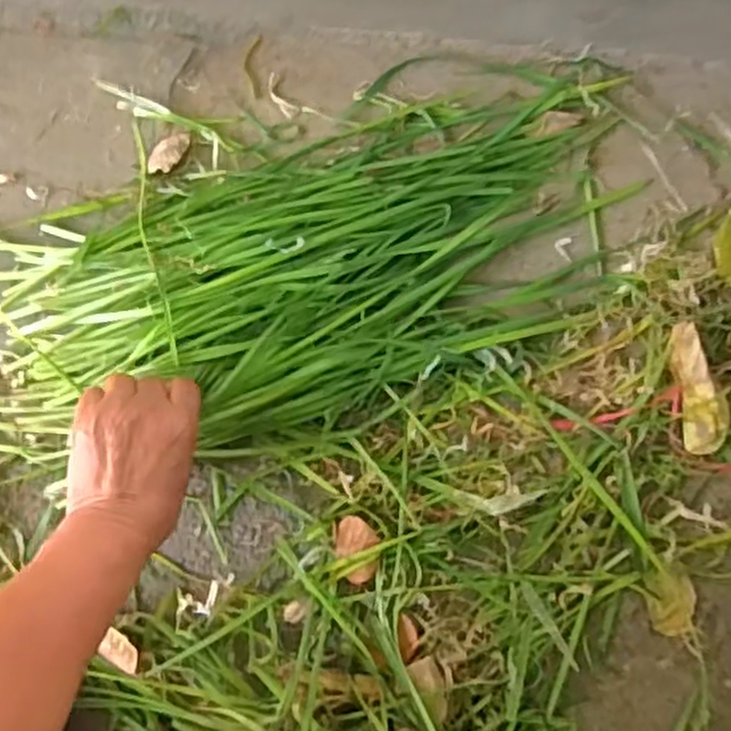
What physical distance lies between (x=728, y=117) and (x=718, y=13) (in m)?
0.088

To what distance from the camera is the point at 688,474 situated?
1.899 feet

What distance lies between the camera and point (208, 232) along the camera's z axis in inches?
20.30

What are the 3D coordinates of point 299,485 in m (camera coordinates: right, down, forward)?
(-0.048, 0.086, 0.546)

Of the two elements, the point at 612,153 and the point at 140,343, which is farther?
the point at 612,153

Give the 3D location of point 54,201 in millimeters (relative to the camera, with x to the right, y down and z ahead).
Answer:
(-228, -120, 533)

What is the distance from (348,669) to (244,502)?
13.4 centimetres

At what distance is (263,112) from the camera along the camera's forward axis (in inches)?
22.01

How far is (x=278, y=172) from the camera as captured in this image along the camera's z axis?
1.807ft

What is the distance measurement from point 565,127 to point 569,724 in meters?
0.425

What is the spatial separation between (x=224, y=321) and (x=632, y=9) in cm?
35.4

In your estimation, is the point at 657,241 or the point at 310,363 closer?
the point at 310,363

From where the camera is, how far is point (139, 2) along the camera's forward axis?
53.1cm

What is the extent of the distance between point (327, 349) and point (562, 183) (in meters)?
0.226

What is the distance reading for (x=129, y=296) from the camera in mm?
509

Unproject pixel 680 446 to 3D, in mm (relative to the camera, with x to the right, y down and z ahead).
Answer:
(223, 57, 576)

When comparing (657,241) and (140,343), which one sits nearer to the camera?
(140,343)

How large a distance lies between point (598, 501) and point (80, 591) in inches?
14.31

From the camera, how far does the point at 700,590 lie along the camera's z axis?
1.884 ft

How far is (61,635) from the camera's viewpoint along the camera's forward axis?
332 mm

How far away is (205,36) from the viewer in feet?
1.803
